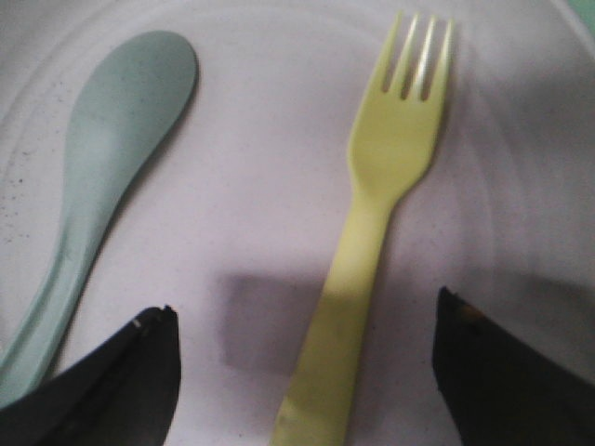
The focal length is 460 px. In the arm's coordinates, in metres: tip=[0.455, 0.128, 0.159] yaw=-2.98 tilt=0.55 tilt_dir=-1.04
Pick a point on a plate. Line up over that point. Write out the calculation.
Plate: pixel (224, 234)
Where the gripper would land: (320, 329)
Error right in the picture ≈ -0.033 m
Error up in the picture ≈ 0.031 m
Picture right, in the arm's axes = (cos(yaw), sin(yaw)) = (cos(-2.98), sin(-2.98)) = (-0.987, -0.161)
Picture up, in the arm's axes = (-sin(yaw), cos(yaw)) = (0.161, -0.987)
Move = error right · picture right + error up · picture up = -0.033 · (-0.987, -0.161) + 0.031 · (0.161, -0.987) = (0.038, -0.025) m
Target = tip + move = (0.455, 0.128) + (0.038, -0.025) = (0.493, 0.103) m
Length of the move = √(0.038² + (-0.025)²) = 0.045 m
Lined up to begin with (within 0.02 m)? 0.045 ≥ 0.02, so no
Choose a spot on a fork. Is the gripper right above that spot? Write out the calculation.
Fork: pixel (397, 121)
Where the gripper would land: (320, 329)
Error right in the picture ≈ 0.025 m
Error up in the picture ≈ 0.062 m
Picture right, in the arm's axes = (cos(yaw), sin(yaw)) = (cos(-2.98), sin(-2.98)) = (-0.987, -0.161)
Picture up, in the arm's axes = (-sin(yaw), cos(yaw)) = (0.161, -0.987)
Move = error right · picture right + error up · picture up = 0.025 · (-0.987, -0.161) + 0.062 · (0.161, -0.987) = (-0.015, -0.065) m
Target = tip + move = (0.455, 0.128) + (-0.015, -0.065) = (0.440, 0.063) m
Length of the move = √((-0.015)² + (-0.065)²) = 0.067 m
Lined up (within 0.02 m)? 0.067 ≥ 0.02, so no
